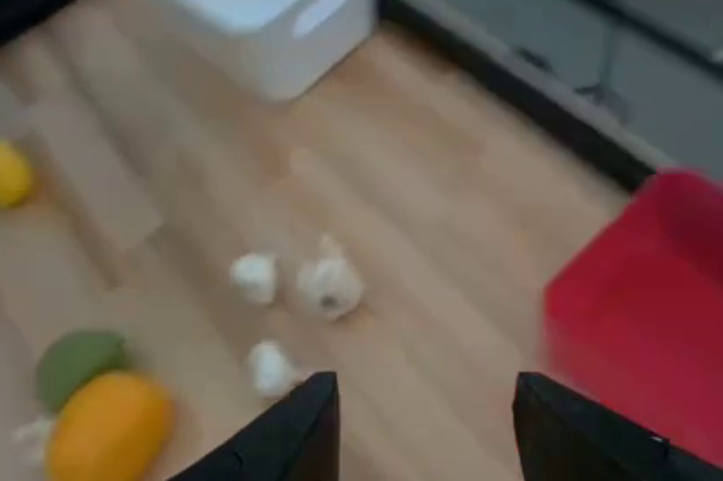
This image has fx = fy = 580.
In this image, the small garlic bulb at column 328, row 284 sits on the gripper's left.
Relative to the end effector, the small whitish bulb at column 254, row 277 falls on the left.
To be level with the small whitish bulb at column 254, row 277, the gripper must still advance 260 mm.
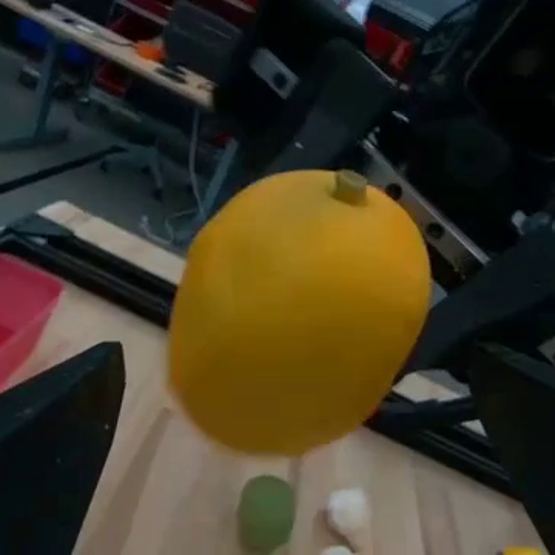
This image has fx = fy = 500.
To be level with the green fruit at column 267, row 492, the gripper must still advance 214 mm.
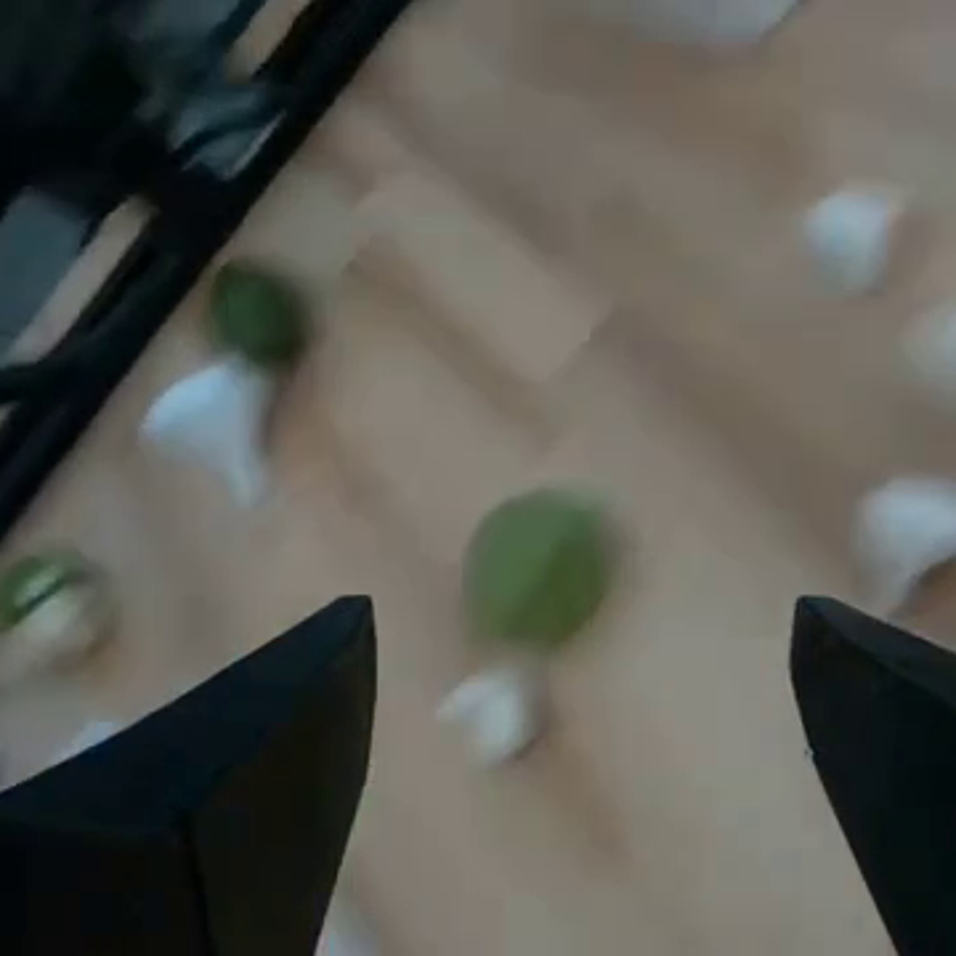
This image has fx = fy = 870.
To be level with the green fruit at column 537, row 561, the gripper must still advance 180 mm.
